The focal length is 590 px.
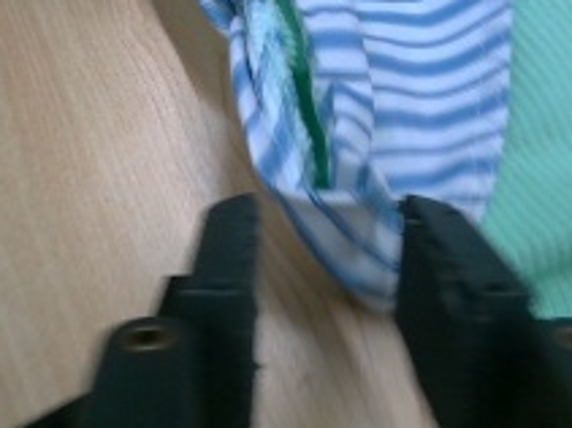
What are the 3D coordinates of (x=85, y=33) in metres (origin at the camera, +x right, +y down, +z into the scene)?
(-0.054, -0.049, 0.158)

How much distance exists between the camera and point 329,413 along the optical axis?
12.5cm

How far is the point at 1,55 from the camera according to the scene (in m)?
0.15

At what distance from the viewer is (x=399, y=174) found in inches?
5.11

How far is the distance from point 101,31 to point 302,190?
0.309 ft

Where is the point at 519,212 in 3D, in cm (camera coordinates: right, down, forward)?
(5.3, 0.0, 13.3)

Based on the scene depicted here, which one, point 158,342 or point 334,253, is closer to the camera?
point 158,342

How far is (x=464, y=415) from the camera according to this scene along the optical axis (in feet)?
0.24

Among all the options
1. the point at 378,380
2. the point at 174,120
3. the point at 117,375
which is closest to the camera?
the point at 117,375

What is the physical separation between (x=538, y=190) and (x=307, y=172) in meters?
0.07

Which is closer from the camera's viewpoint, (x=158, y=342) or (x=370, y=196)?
(x=158, y=342)

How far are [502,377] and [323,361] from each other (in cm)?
6.1

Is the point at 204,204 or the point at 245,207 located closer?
the point at 245,207

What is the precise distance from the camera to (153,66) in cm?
15.7

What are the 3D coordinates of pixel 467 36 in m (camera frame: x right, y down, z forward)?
(0.046, -0.045, 0.150)

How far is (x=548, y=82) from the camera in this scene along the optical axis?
15.4 centimetres

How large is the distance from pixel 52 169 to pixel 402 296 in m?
0.09

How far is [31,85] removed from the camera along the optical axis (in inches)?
5.87

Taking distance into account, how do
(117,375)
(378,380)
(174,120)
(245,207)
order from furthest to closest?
(174,120) → (378,380) → (245,207) → (117,375)

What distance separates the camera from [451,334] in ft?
0.25

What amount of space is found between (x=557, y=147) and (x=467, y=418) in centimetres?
9.5

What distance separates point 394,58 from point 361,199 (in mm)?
62

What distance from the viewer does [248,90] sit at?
104 millimetres
